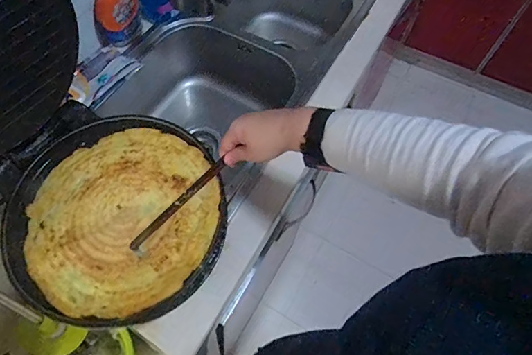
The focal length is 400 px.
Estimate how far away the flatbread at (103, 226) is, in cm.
59.2
